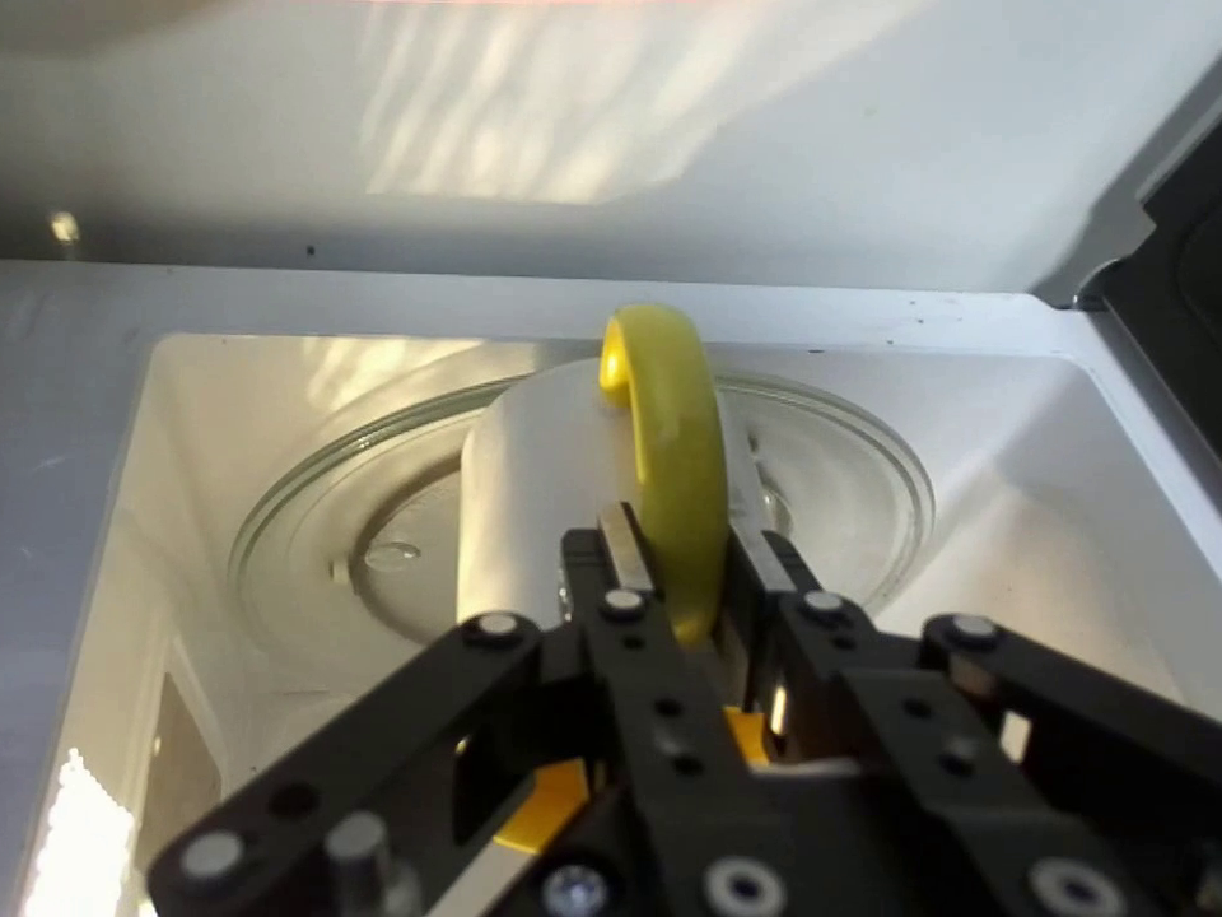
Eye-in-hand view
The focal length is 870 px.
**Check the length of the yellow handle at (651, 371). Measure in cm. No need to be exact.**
Roughly 6 centimeters.

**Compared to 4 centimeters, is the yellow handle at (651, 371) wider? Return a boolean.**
False

